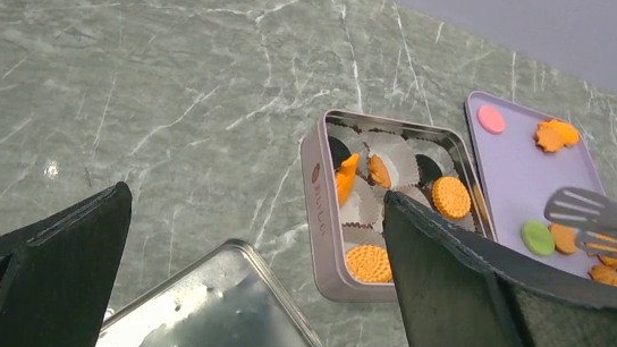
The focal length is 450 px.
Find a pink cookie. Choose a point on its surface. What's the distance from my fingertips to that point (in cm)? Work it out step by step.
Where the fingertips would meet: pixel (255, 198), depth ~ 14.9 cm
Pink cookie: pixel (492, 123), depth ~ 62.7 cm
Forward = object depth - fingertip depth = 62.7 - 14.9 = 47.8 cm
Right of the fingertips ~ 31.9 cm
Down from the fingertips ~ -5.0 cm
Distance = sqrt(forward**2 + right**2 + down**2) = sqrt(47.8**2 + 31.9**2 + (-5.0)**2) = 57.7 cm
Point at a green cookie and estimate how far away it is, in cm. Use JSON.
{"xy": [538, 238], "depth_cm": 53.6}
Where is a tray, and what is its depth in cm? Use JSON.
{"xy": [218, 341], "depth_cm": 36.0}
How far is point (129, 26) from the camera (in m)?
0.496
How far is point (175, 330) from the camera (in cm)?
35.3
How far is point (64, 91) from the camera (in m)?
0.427
